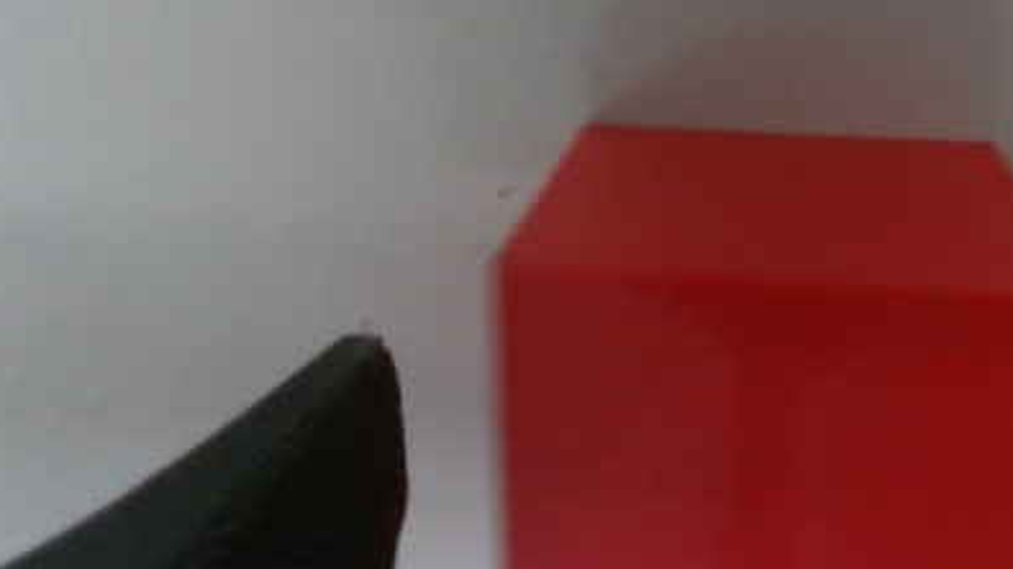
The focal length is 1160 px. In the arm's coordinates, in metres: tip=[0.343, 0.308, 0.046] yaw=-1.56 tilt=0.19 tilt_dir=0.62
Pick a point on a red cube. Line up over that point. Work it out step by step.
Red cube: pixel (798, 349)
Spot straight below the gripper: (747, 437)
Gap right in the image ~ 0.005 m
Gap up in the image ~ 0.015 m
Image right, in the arm's axes = (cos(yaw), sin(yaw)) = (cos(-1.56), sin(-1.56)) = (0.011, -1.000)
Image up, in the arm's axes = (-sin(yaw), cos(yaw)) = (1.000, 0.011)
Move = gap right * image right + gap up * image up = 0.005 * (0.011, -1.000) + 0.015 * (1.000, 0.011) = (0.015, -0.005) m
New position = tip + move = (0.343, 0.308) + (0.015, -0.005) = (0.358, 0.303) m
Length of the move = sqrt(0.015**2 + (-0.005)**2) = 0.016 m
Already lined up (within 0.02 m)? 0.016 < 0.02, so yes
